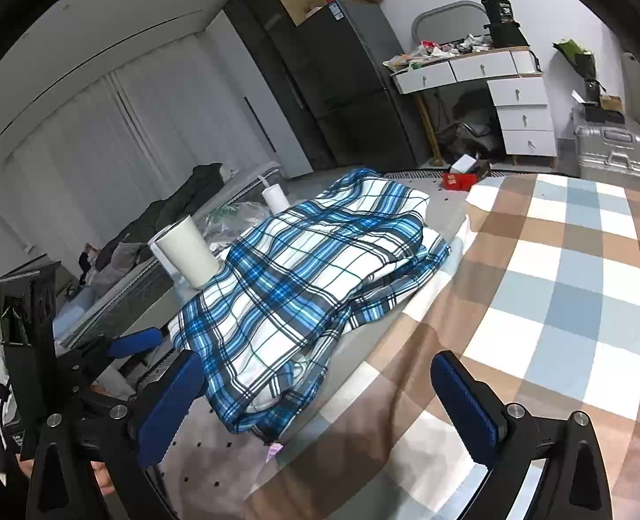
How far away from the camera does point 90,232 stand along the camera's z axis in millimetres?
2051

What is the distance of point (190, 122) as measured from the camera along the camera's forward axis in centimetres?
229.2

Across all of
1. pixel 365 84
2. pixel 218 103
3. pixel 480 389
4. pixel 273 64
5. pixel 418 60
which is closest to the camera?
pixel 480 389

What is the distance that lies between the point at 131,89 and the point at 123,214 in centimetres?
137.5

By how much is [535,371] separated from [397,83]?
1760 mm

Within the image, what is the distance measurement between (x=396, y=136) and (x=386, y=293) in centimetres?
175.1

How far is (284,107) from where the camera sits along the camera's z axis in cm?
216.9

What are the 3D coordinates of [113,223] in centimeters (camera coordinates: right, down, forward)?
(-209.9, -39.4, 216.5)

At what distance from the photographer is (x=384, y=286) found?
8.70 inches

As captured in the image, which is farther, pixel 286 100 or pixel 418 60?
pixel 286 100

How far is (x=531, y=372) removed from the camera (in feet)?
0.381

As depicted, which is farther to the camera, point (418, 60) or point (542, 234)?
point (418, 60)

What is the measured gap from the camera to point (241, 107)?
2.430m

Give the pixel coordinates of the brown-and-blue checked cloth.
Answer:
(553, 299)

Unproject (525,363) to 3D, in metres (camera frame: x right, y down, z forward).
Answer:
(0.127, 0.062, 0.123)

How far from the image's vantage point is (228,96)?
2.362 meters

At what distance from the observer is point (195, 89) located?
220.9 cm

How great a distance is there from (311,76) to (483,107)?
1.260m
